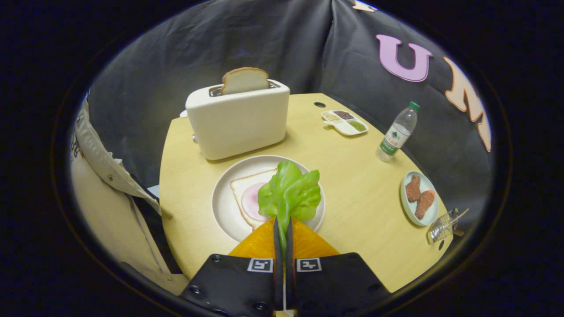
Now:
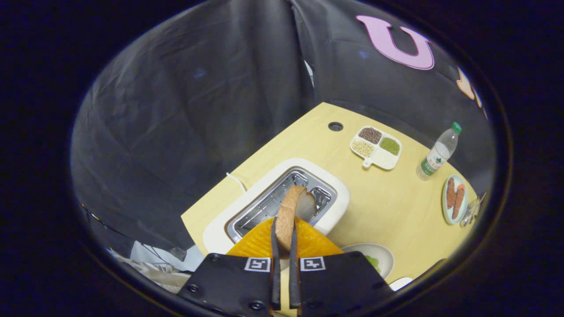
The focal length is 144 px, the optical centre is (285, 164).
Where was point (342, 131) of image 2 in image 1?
[323, 108]
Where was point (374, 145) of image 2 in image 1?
[341, 119]
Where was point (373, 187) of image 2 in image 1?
[324, 139]
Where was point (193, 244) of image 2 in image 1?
[156, 183]
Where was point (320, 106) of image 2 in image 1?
[317, 94]
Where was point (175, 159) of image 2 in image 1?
hidden
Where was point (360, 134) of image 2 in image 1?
[335, 111]
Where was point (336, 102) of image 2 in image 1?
[332, 96]
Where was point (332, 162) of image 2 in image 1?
[300, 118]
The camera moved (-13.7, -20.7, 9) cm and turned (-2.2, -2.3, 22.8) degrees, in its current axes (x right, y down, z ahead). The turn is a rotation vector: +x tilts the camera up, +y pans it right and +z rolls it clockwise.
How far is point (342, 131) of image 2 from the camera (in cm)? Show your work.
Same point in image 1: (323, 108)
Lens distortion: too large to triangulate
Depth by eye ≈ 45.1 cm
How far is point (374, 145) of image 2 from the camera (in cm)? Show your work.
Same point in image 1: (341, 119)
Lens distortion: too large to triangulate
Depth by eye ≈ 36.7 cm
